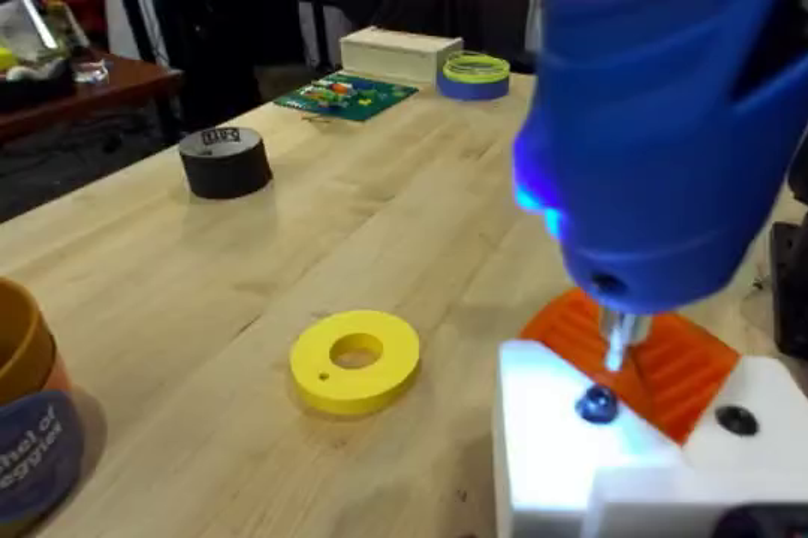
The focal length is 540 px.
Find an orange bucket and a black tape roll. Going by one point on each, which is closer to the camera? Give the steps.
Orange bucket: pixel (23, 411), depth ≈ 26.1 cm
Black tape roll: pixel (226, 160), depth ≈ 57.1 cm
Comparison: 26.1 < 57.1
Answer: orange bucket
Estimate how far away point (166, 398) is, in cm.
36.6
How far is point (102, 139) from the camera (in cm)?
297.6
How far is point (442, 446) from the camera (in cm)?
33.9
